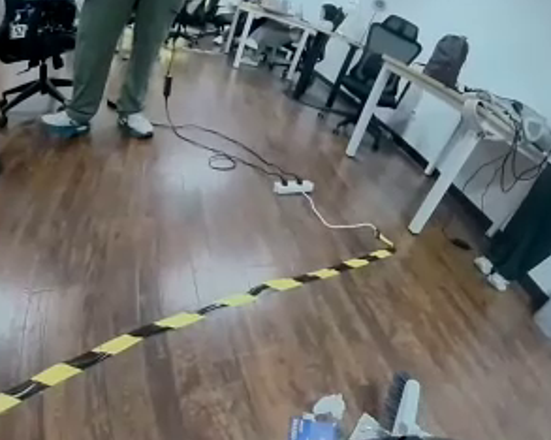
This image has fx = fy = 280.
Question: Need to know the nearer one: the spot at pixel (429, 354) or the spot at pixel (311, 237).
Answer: the spot at pixel (429, 354)

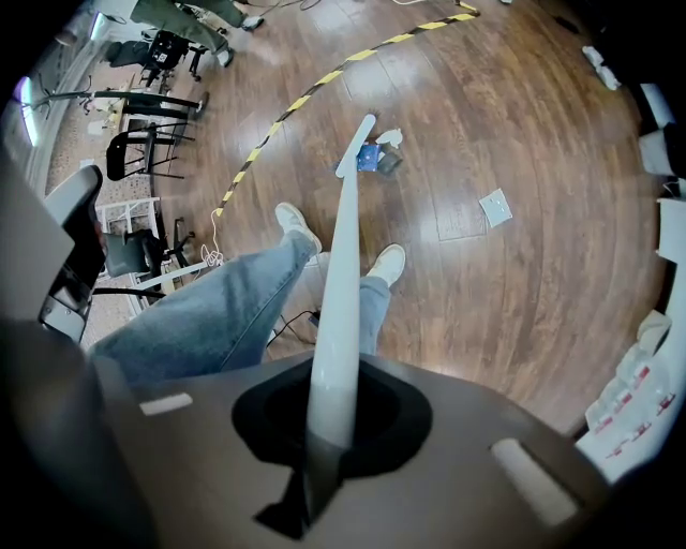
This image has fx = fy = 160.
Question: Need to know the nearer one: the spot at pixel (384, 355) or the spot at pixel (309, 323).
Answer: the spot at pixel (384, 355)

